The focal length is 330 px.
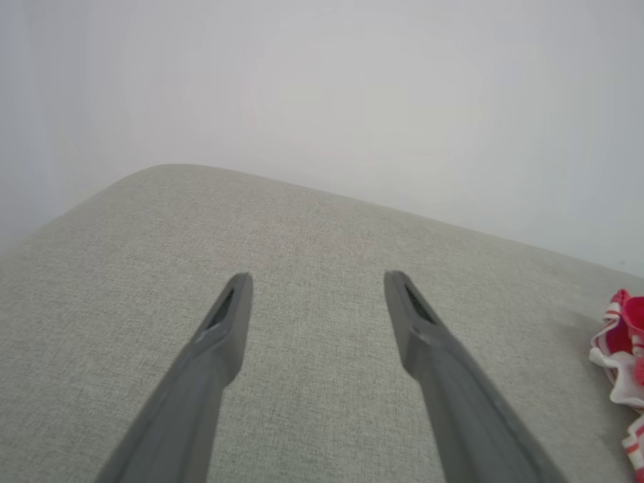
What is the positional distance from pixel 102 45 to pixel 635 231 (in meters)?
1.081

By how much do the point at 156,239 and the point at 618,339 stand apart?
421mm

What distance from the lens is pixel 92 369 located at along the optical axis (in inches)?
7.62

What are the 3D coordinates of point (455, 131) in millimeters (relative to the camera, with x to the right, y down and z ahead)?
(240, -199, 594)

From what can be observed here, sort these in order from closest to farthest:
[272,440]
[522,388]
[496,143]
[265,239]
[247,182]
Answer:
[272,440]
[522,388]
[265,239]
[247,182]
[496,143]

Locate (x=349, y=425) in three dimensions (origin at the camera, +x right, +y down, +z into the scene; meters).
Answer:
(0.017, 0.112, 0.195)

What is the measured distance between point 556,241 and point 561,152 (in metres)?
0.192

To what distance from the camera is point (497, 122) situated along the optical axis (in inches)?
22.88

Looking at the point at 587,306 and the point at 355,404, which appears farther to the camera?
the point at 587,306

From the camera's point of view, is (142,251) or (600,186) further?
(600,186)

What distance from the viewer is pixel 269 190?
459mm

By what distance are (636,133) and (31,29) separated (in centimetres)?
108.5

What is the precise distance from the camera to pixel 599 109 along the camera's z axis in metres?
0.555

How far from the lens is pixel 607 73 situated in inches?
20.82

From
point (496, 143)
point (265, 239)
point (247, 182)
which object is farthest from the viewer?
point (496, 143)

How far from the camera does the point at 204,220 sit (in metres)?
0.352

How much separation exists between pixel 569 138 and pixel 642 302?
433 millimetres

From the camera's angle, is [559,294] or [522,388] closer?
[522,388]

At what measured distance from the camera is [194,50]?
56.0cm

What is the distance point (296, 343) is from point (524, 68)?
0.587 metres

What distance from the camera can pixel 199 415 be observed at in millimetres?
63

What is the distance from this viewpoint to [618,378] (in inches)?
9.42

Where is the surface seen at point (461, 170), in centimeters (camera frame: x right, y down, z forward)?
(26.6, -13.5, 62.7)
